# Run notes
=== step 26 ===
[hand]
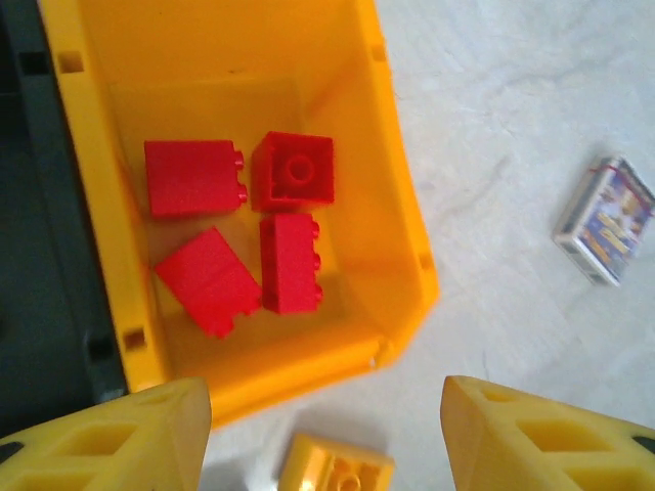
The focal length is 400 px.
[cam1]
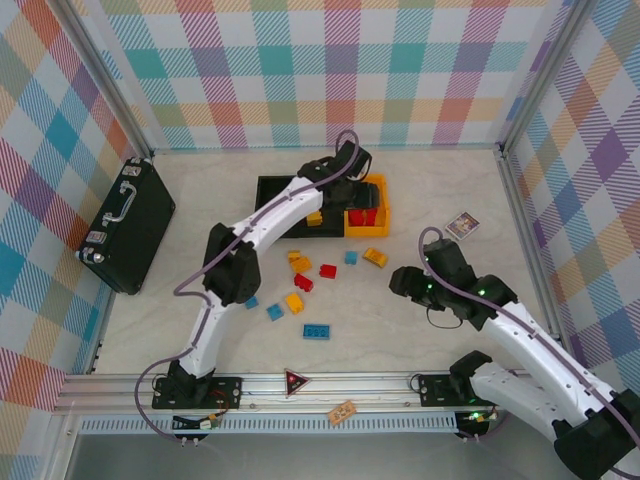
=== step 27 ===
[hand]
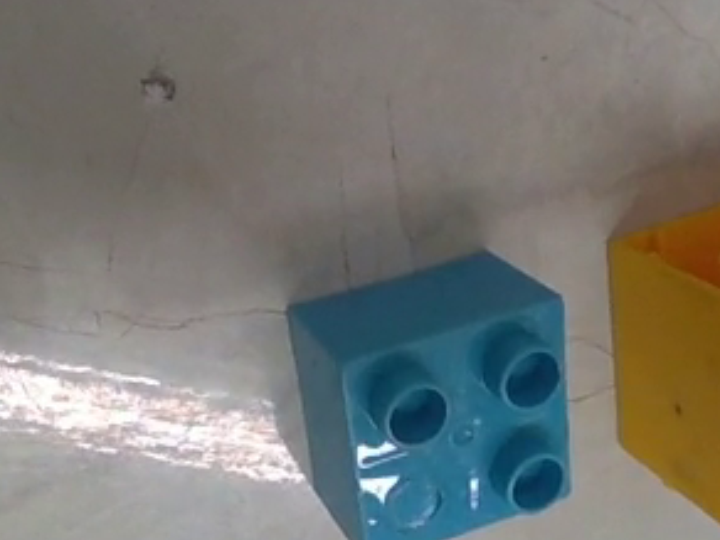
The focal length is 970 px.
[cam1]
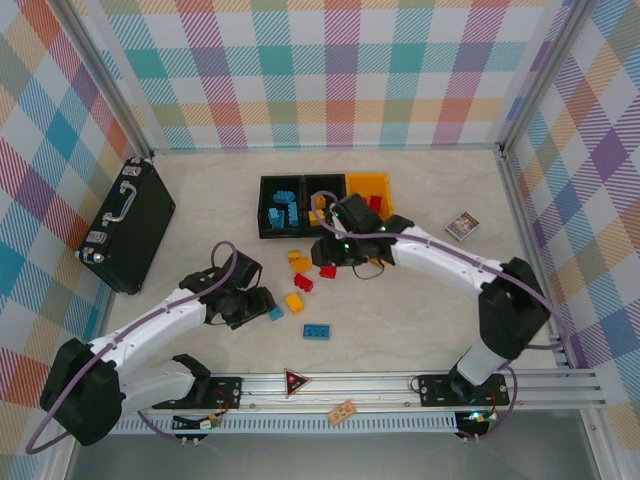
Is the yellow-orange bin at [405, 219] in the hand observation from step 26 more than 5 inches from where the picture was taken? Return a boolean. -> true
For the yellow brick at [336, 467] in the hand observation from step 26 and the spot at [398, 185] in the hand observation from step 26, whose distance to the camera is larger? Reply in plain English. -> The yellow brick at [336, 467] in the hand observation from step 26 is the farther one.
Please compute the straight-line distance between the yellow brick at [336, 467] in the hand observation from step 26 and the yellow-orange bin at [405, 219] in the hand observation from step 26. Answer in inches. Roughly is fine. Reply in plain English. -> Around 5 inches, point to point.
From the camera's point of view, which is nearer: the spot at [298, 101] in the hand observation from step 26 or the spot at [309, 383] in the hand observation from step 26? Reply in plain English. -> The spot at [309, 383] in the hand observation from step 26.
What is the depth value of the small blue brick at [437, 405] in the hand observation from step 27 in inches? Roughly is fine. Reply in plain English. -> It's roughly 5 inches from the lens.
